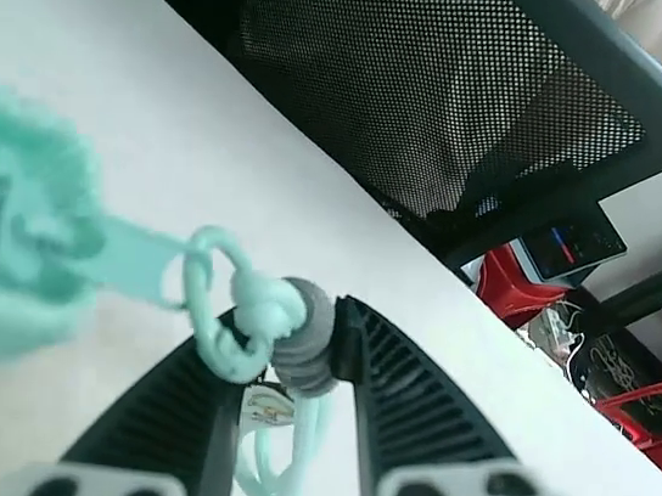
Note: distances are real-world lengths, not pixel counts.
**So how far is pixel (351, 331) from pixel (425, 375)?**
2.0 centimetres

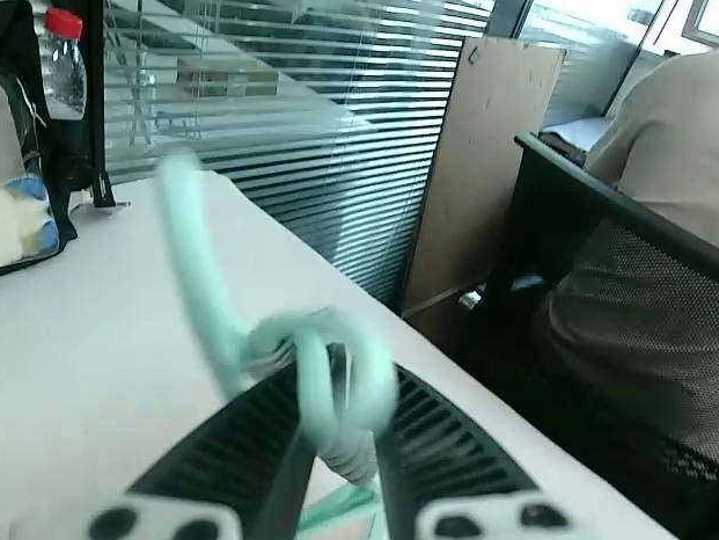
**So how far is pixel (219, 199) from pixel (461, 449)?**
67.4 centimetres

